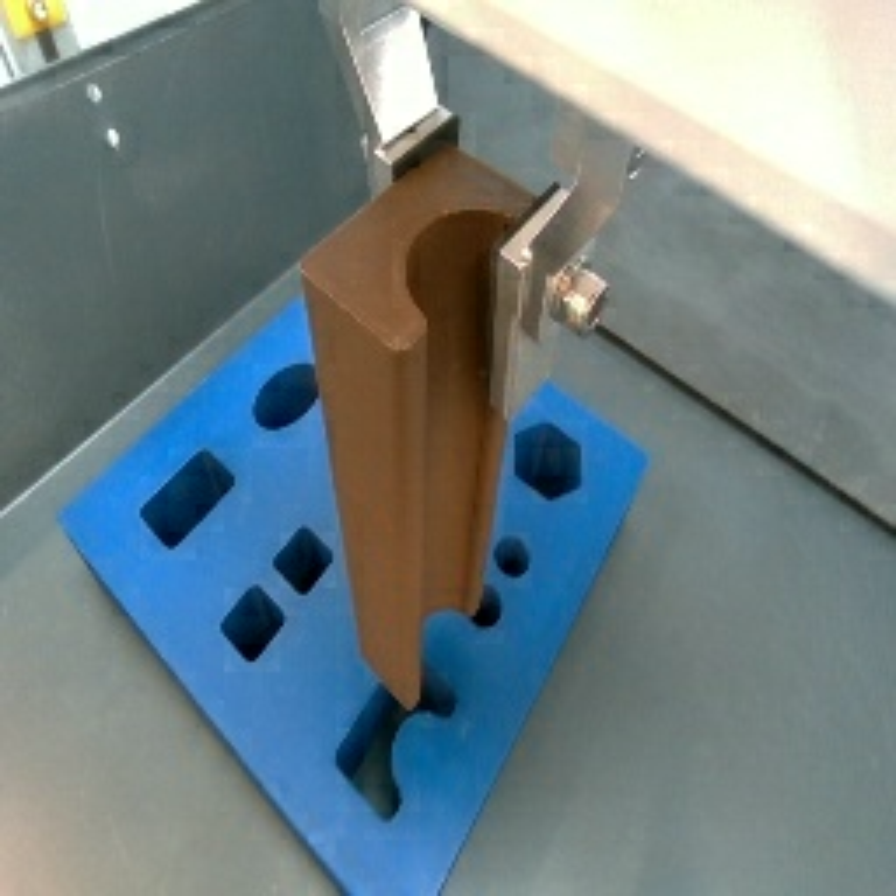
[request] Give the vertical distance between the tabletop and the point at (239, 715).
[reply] 0.049 meters
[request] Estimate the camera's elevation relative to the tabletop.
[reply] 0.289 meters
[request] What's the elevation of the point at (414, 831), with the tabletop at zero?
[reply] 0.049 meters
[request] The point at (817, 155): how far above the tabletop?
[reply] 0.260 meters
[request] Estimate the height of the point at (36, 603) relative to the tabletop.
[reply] 0.000 meters
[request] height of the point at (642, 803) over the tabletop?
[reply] 0.000 meters
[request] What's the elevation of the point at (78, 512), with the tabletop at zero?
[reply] 0.048 meters
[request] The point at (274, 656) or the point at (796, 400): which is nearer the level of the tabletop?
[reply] The point at (796, 400)
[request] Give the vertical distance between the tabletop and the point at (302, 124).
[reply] 0.072 meters
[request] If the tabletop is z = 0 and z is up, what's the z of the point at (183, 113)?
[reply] 0.107 meters
